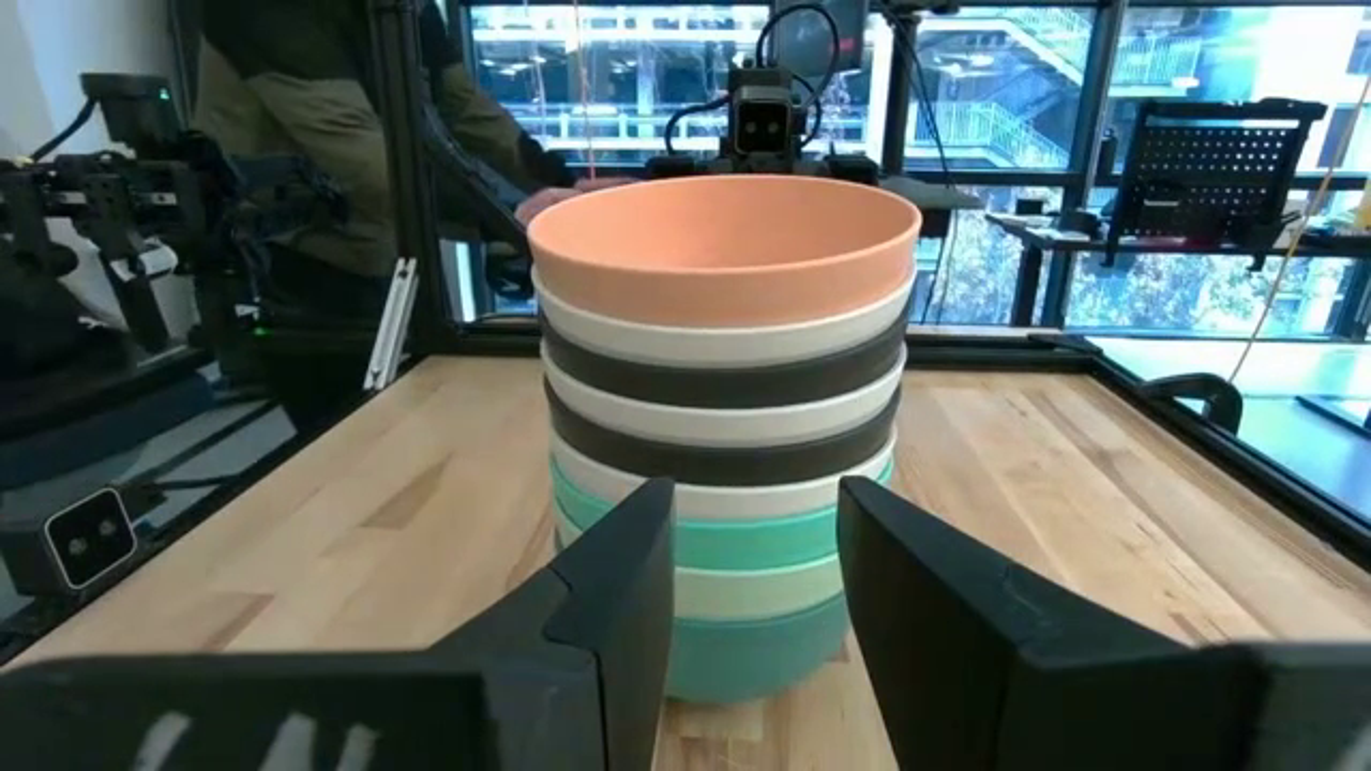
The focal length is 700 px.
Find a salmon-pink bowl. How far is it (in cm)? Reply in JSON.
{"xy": [731, 249], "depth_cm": 33.9}
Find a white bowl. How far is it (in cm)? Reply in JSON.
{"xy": [669, 345], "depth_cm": 22.1}
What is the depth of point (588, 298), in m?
0.23
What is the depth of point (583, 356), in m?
0.24
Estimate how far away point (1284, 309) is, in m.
3.65
